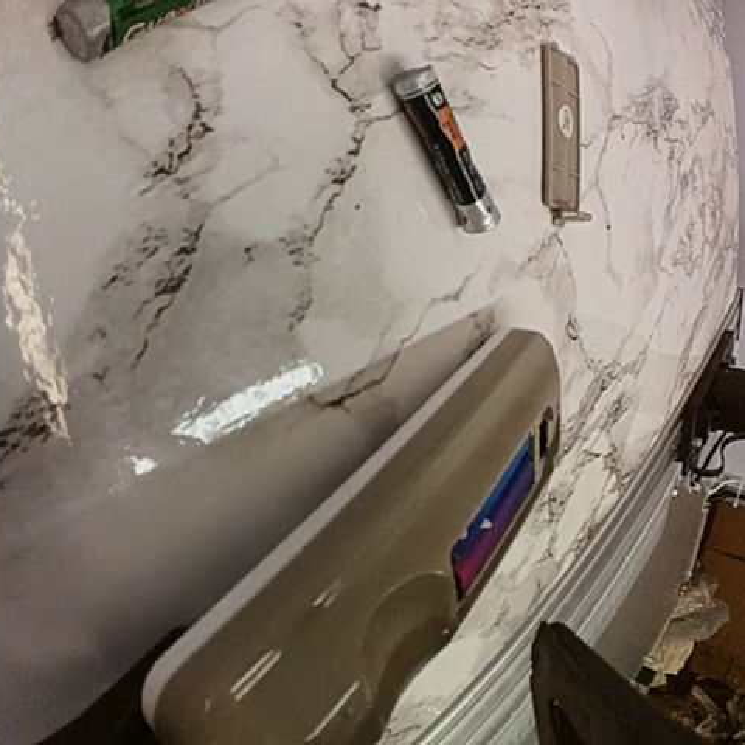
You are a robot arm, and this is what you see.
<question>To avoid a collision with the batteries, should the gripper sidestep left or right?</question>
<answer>left</answer>
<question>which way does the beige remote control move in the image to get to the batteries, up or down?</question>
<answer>up</answer>
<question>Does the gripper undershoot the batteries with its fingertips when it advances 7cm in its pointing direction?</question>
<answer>nope</answer>
